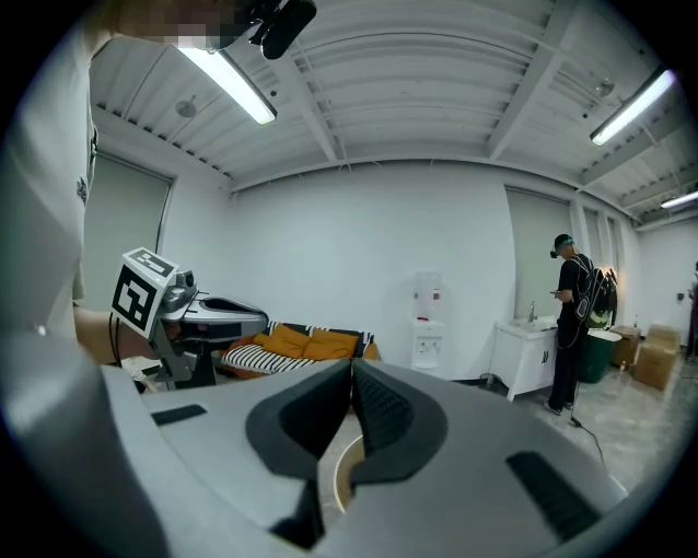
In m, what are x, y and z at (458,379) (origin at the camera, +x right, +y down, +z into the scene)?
(1.353, 1.237, 1.630)

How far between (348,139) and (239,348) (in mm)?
2970

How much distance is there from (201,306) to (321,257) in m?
1.961

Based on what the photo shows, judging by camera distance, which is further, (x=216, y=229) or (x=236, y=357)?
(x=216, y=229)

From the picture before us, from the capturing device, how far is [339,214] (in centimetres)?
206.1

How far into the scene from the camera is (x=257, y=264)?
2.375 m

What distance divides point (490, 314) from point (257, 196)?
12.492ft

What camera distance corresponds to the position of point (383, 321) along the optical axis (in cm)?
188.8

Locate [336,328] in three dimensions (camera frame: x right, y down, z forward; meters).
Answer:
(-0.159, 0.627, 2.027)

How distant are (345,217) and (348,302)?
1082mm

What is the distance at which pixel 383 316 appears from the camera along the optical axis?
1891 millimetres

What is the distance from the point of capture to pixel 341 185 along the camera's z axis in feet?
6.782

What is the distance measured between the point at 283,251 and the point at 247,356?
1.446 meters

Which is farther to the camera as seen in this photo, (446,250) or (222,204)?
(222,204)

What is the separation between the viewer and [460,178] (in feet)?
5.516

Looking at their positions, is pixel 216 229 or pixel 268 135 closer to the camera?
pixel 268 135

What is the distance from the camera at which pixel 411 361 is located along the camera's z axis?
1485mm

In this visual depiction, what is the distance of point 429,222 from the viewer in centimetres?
178.1

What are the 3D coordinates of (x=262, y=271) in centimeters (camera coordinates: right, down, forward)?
(-132.2, -10.8, 234.8)

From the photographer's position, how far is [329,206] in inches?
82.68

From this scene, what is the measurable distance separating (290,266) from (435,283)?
1.819 meters
